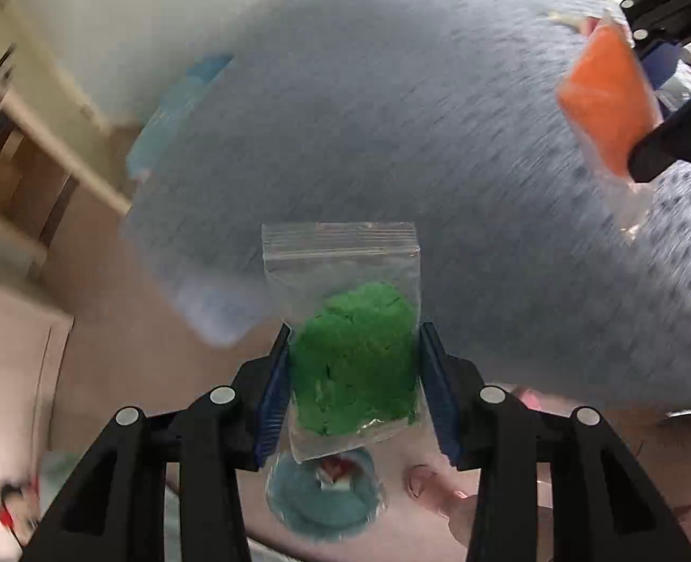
Is the camera closer to the surface at <316, 471> than to the surface at <514, 161>?
[1] No
[2] Yes
[1]
What is the depth value of the surface at <176, 192>?
[1] 107 mm
[2] 229 mm
[3] 157 mm
[4] 73 mm
[2]
How far does the surface at <331, 379> lie from the point of view of this shot?
[1] 169 mm
[2] 94 mm
[2]
